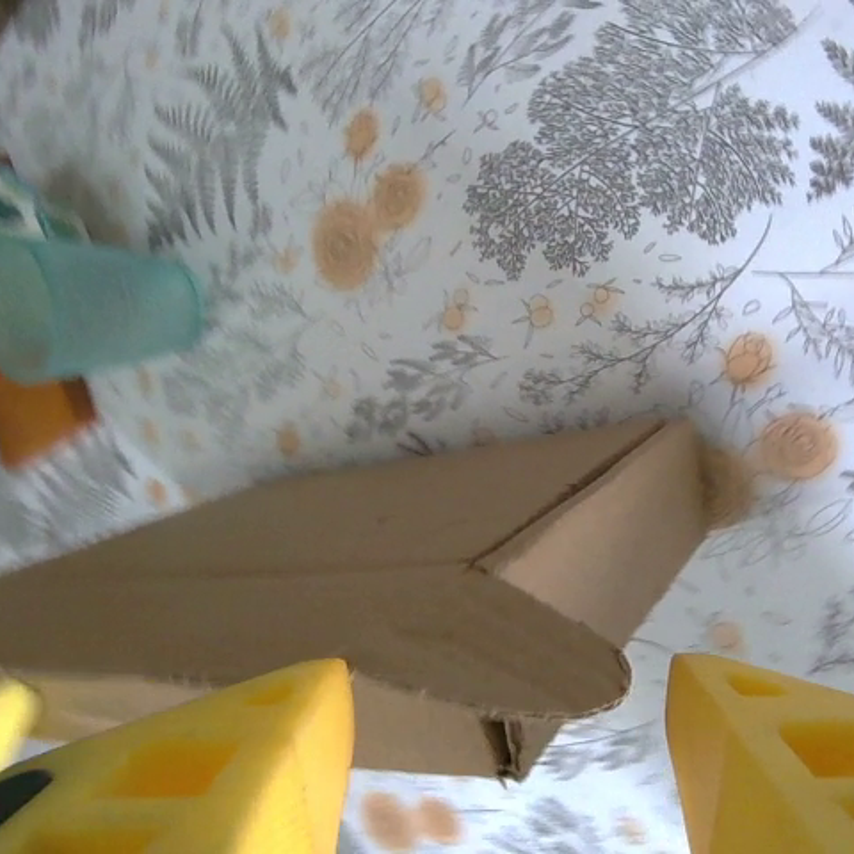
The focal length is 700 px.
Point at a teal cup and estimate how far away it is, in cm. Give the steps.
Location: (59, 310)
Opposite edges: (63, 377), (86, 242)
Apparent size = √((86 - 63)² + (377 - 242)²) = 137 px
Real size ≈ 7.2 cm
Depth = focal length · real size / apparent size = 700 · 7.2 / 137 = 36.8 cm
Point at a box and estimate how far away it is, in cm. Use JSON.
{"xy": [483, 579], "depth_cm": 14.1}
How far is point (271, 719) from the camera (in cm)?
7.3
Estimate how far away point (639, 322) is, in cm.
29.6
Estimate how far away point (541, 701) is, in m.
0.111
